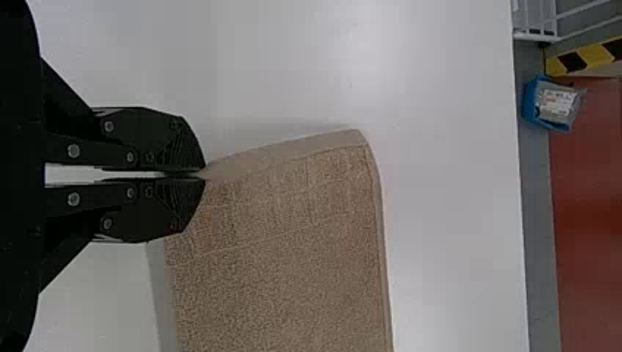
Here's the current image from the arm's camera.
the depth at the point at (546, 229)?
That's 69.4 in.
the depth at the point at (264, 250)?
That's 8.4 in.
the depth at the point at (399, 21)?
That's 11.2 in.
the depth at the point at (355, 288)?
That's 9.8 in.
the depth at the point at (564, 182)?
That's 72.2 in.
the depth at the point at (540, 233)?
That's 68.5 in.
